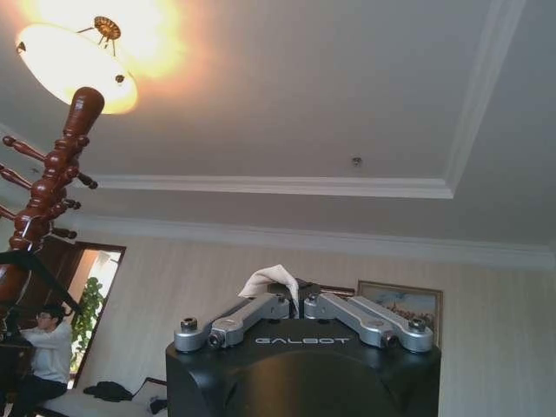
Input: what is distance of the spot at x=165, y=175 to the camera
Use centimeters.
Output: 355.3 centimeters
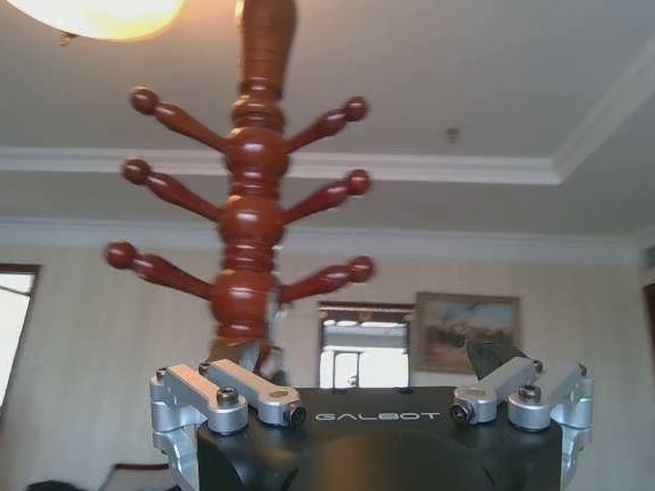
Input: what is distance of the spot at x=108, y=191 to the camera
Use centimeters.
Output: 329.5 centimeters
